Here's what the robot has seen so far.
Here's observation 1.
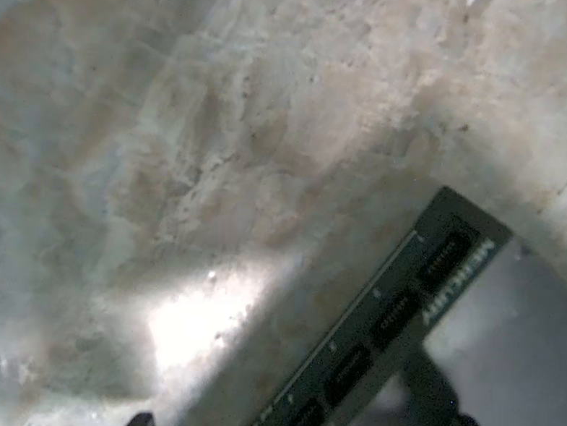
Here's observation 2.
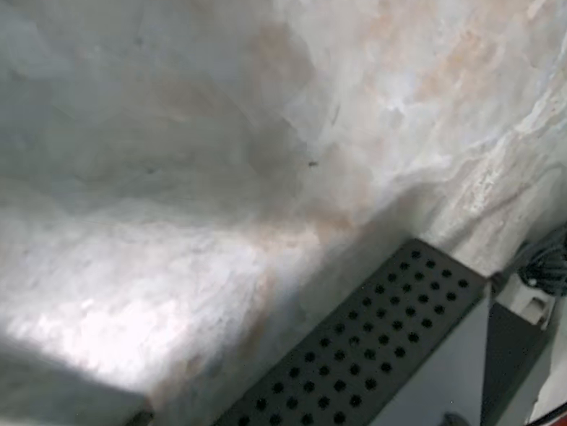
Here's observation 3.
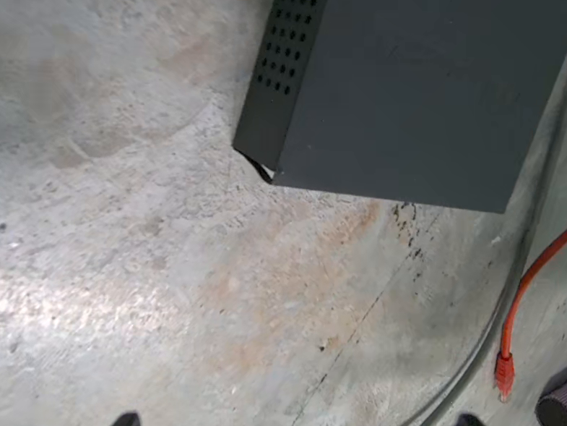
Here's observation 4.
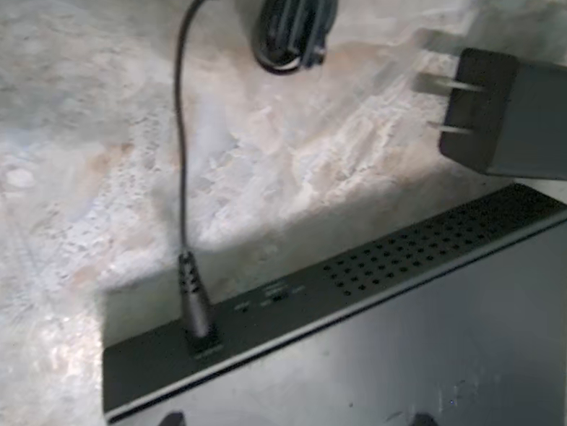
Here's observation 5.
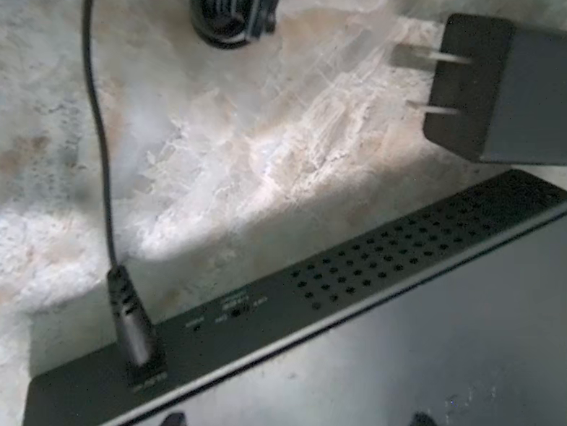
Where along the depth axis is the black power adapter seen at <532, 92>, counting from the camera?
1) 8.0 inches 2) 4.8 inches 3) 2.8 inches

2

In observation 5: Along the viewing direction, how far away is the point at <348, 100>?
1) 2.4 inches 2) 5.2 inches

2

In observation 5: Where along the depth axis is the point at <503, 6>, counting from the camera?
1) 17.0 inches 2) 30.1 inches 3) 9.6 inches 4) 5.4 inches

4

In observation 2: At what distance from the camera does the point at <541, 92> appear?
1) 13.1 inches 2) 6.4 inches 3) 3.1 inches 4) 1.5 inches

2

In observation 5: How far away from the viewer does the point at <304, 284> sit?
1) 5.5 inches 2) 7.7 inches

1

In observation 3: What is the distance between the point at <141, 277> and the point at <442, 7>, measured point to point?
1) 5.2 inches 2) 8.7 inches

1

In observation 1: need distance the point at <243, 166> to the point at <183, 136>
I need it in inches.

0.5 inches

